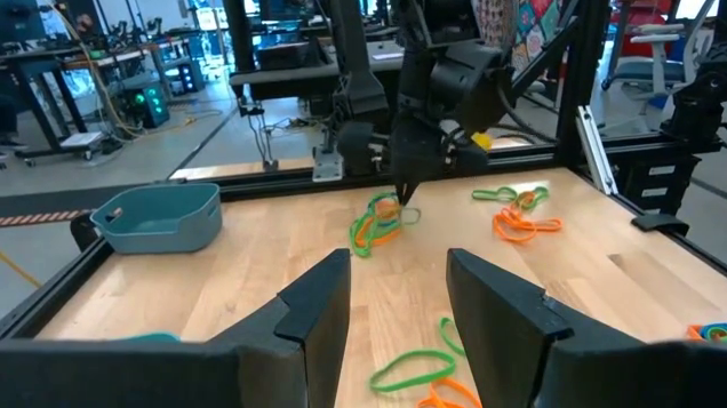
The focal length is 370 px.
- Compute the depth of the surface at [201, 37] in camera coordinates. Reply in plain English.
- The camera's distance to the surface at [201, 37] comes out to 516 centimeters.
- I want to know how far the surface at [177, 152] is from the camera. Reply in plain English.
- The camera is separated from the surface at [177, 152] by 361 centimeters.
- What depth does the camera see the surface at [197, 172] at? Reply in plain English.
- From the viewpoint of this photo, the surface at [197, 172] is 77 centimeters away.
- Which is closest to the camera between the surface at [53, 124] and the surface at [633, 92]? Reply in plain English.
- In this photo, of the surface at [53, 124] and the surface at [633, 92], the one closer to the camera is the surface at [633, 92].
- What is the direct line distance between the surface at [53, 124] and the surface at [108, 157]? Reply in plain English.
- As the crow flies, the surface at [53, 124] to the surface at [108, 157] is 80 centimeters.
